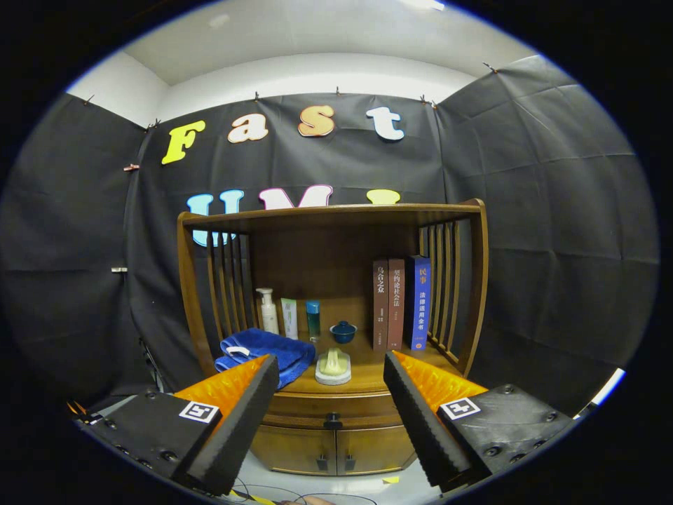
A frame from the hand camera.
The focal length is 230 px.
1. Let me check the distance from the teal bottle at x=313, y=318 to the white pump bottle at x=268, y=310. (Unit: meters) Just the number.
0.135
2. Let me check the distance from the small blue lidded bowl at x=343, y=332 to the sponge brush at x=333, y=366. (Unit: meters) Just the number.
0.183
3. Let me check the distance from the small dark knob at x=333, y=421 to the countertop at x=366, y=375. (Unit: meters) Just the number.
0.146
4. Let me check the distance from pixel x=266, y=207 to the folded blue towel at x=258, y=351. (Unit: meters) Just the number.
0.884
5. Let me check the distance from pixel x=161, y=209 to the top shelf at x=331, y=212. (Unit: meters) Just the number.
1.212
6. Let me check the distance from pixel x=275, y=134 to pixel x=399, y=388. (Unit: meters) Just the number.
1.446
